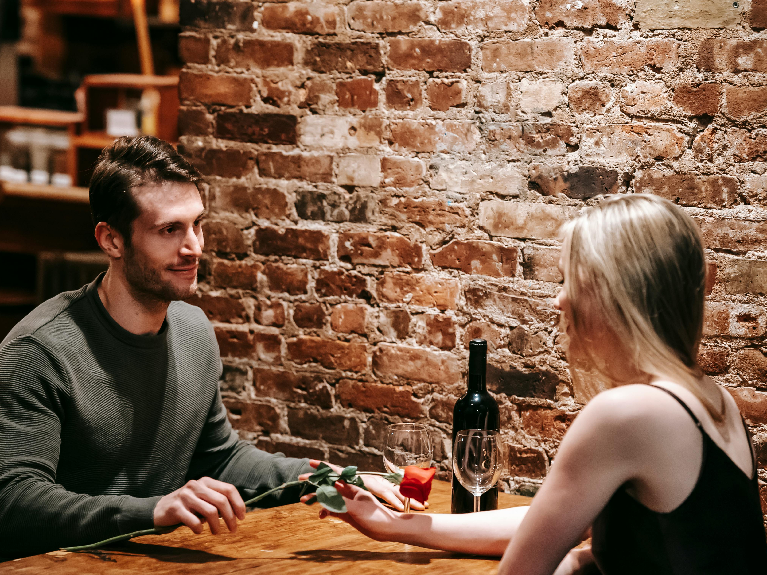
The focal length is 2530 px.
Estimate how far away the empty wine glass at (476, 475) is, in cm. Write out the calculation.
Opposite edges: (476, 429), (476, 511)
Physical size ≈ 16.6 cm
Size in the image = 511 - 429 = 82 px
Depth = focal length × physical size / size in the image = 2530 × 16.6 / 82 = 512.2 cm
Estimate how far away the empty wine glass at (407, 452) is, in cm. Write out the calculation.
Opposite edges: (402, 422), (402, 474)
Physical size ≈ 10.7 cm
Size in the image = 474 - 422 = 52 px
Depth = focal length × physical size / size in the image = 2530 × 10.7 / 52 = 520.6 cm
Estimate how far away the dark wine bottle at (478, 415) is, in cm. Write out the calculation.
Opposite edges: (477, 338), (474, 510)
Physical size ≈ 36.1 cm
Size in the image = √((477 - 474)² + (510 - 338)²) = 172 px
Depth = focal length × physical size / size in the image = 2530 × 36.1 / 172 = 531.0 cm
